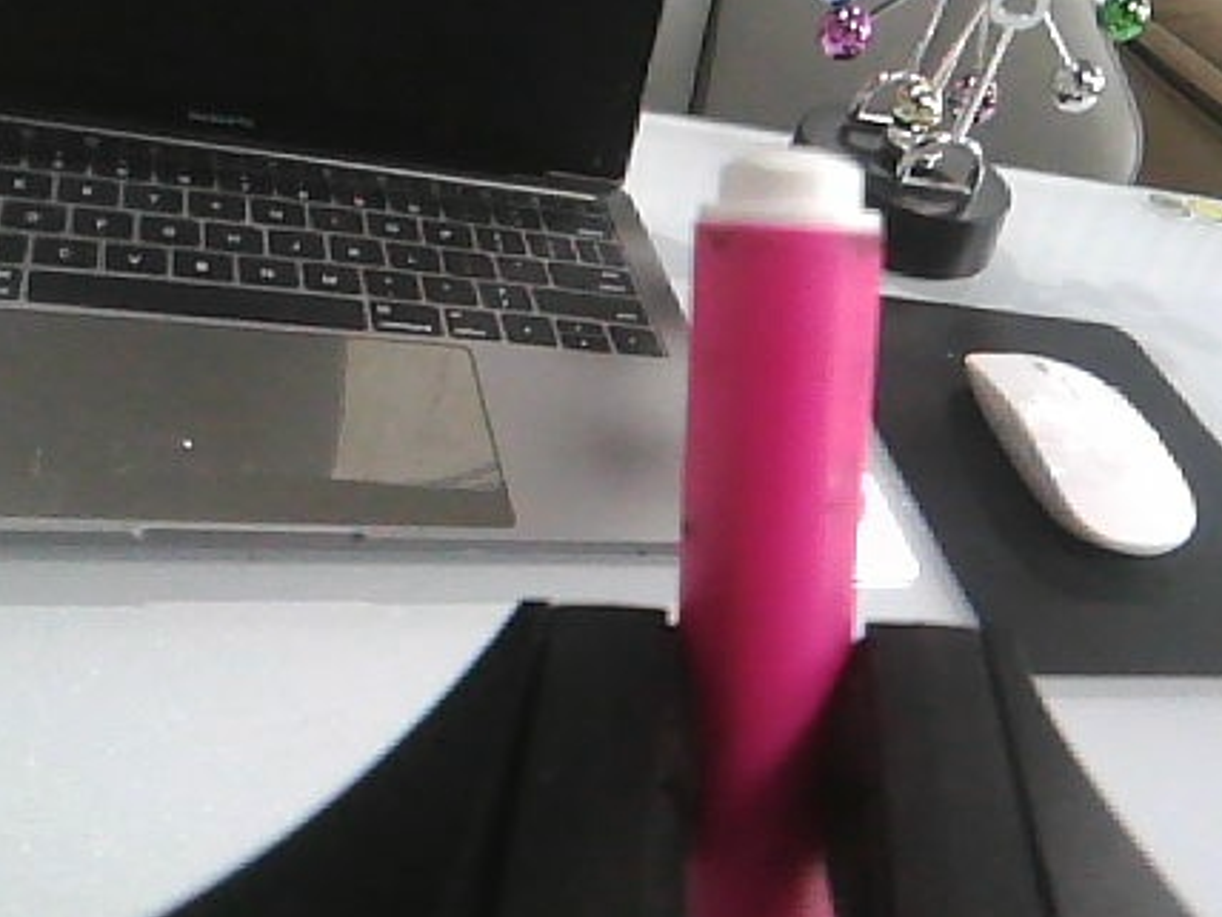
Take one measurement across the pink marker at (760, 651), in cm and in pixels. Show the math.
Real span ~ 1.3 cm
Opposite edges: (687, 648), (847, 656)
Span in the image = sqrt((847 - 687)**2 + (656 - 648)**2) = 160 px
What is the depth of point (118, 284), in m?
0.42
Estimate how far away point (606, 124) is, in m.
0.56
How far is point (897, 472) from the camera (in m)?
0.49
